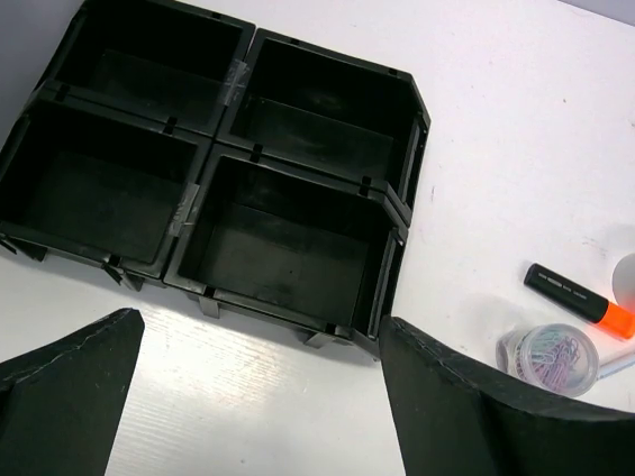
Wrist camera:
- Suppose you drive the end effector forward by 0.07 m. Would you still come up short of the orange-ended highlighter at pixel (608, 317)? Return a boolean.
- true
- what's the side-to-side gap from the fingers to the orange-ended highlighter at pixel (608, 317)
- 312 mm right
